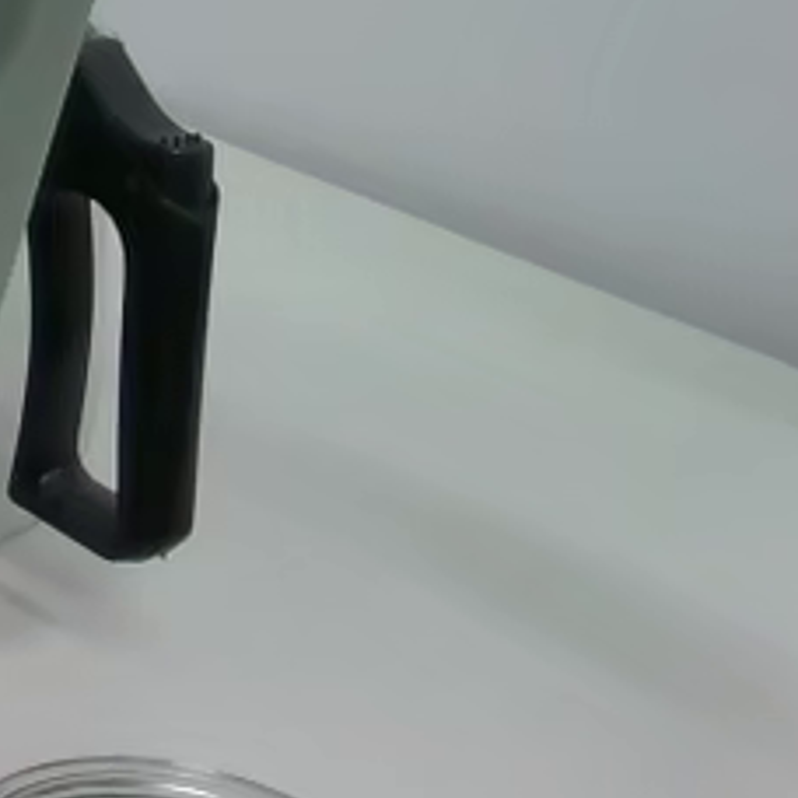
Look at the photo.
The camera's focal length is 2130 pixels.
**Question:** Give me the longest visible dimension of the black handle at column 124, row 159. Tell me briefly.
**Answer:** At its longest, the black handle at column 124, row 159 measures roughly 0.104m.

